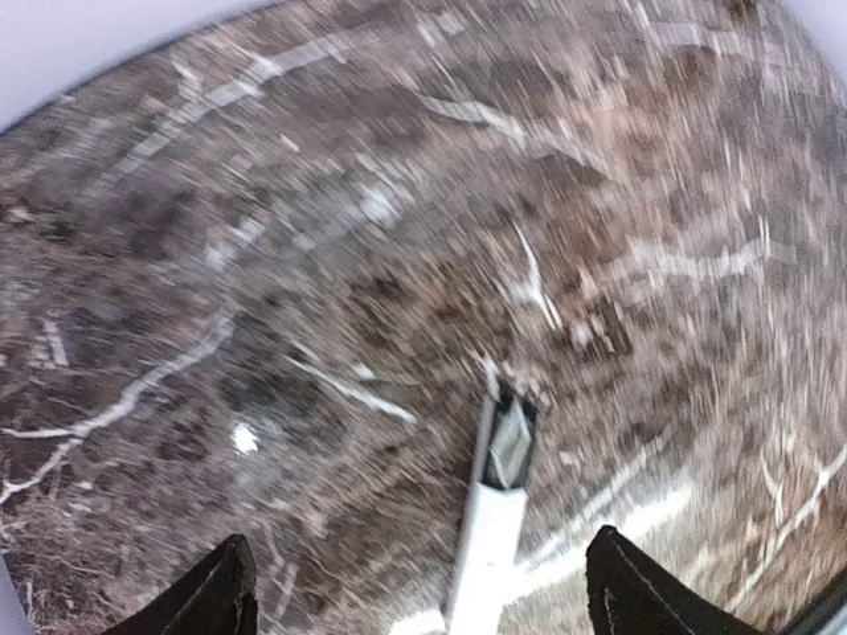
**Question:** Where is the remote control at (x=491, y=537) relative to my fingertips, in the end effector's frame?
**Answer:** right: 4.2 cm, down: 12.3 cm, forward: 10.3 cm

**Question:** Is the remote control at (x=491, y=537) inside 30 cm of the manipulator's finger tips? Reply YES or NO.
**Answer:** YES

